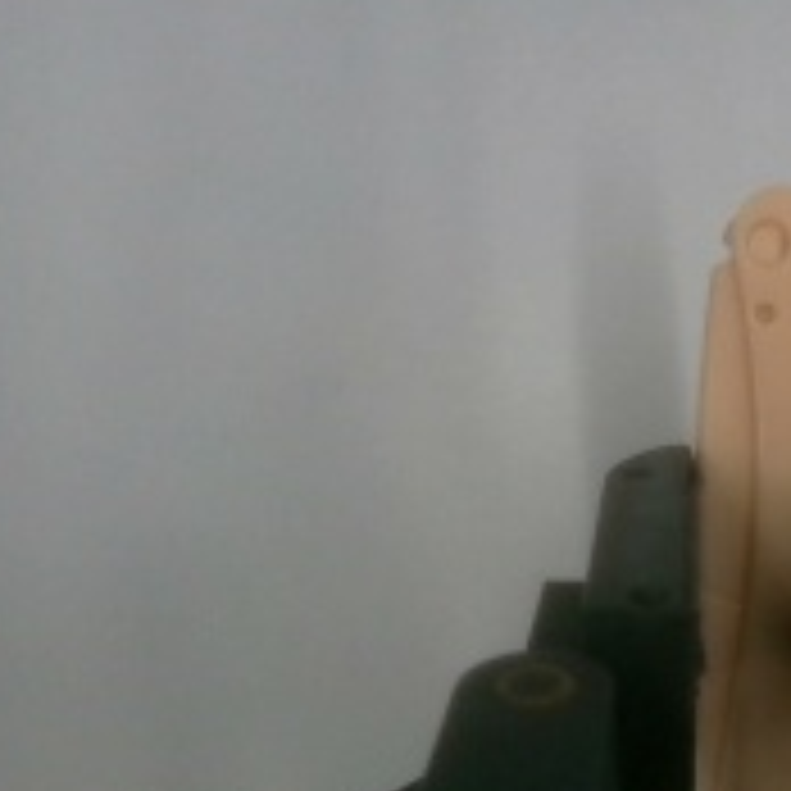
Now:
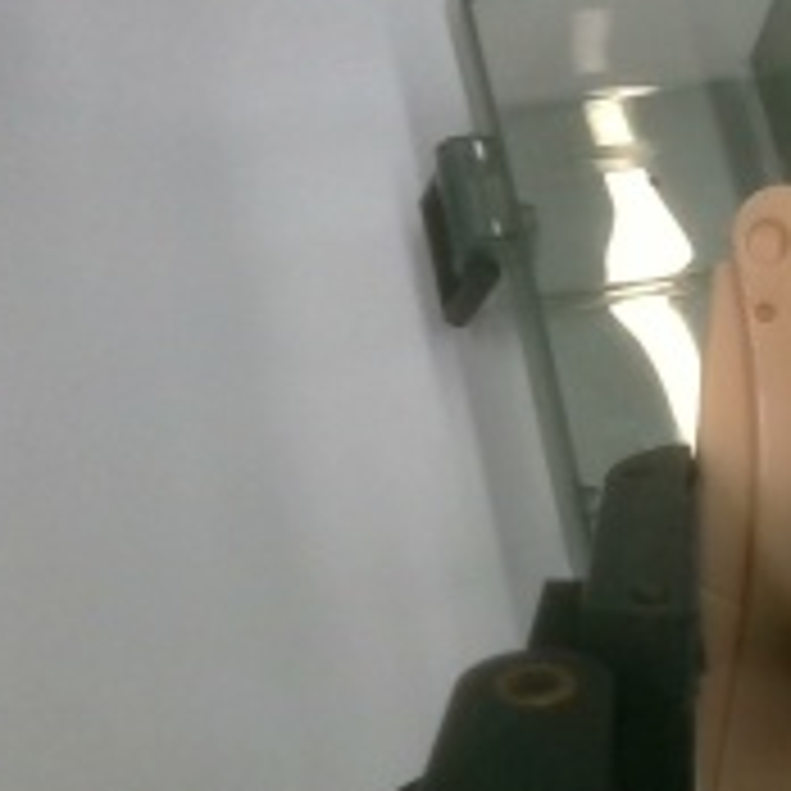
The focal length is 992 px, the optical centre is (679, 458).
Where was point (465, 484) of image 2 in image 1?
out of view
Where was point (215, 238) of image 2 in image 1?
out of view
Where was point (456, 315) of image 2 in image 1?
out of view
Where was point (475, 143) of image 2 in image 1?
out of view
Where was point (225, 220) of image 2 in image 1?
out of view
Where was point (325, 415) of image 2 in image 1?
out of view
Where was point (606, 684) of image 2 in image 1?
on the gripper
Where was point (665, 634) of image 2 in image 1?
on the gripper
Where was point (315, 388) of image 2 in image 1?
out of view
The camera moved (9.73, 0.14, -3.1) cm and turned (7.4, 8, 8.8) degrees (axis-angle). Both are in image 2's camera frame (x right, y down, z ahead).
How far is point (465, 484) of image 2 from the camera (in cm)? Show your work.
Match in image 1: out of view, so can't triangulate
Depth ≈ 19.2 cm
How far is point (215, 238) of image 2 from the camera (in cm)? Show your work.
Match in image 1: out of view, so can't triangulate
Depth ≈ 19.4 cm
